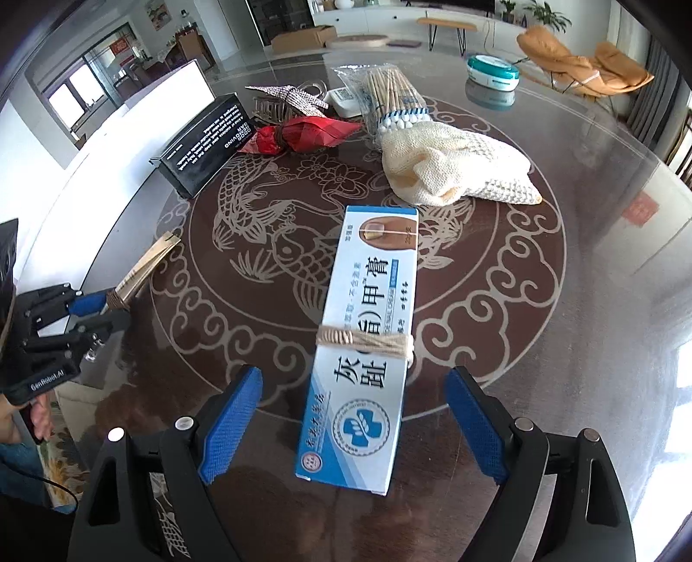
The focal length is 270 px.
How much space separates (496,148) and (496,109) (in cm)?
14.5

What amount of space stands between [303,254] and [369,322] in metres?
0.071

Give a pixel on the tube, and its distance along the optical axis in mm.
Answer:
[145,266], 166 mm

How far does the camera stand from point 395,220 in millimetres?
133

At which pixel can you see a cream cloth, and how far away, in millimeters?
(454, 173), 124 millimeters

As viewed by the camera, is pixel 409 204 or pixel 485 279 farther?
pixel 409 204

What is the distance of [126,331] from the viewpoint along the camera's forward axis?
0.166 m

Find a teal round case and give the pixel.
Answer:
[493, 71]

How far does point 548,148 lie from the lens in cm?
17.1

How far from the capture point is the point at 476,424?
7.8 centimetres

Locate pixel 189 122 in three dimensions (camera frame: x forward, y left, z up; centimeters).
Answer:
(17.9, 15.4, 16.7)

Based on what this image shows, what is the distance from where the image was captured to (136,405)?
0.140 m

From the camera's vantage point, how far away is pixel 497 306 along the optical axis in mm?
130

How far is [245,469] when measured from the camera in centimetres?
11.7

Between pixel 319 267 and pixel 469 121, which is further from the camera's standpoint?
pixel 469 121

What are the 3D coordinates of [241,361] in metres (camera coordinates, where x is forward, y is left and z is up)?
(0.141, 0.062, -0.037)

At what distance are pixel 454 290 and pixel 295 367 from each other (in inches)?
3.72

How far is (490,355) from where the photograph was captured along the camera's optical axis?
0.397ft

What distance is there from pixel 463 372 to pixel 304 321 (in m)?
0.086

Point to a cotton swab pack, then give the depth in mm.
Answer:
(389, 95), 179 mm

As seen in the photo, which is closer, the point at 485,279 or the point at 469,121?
the point at 485,279
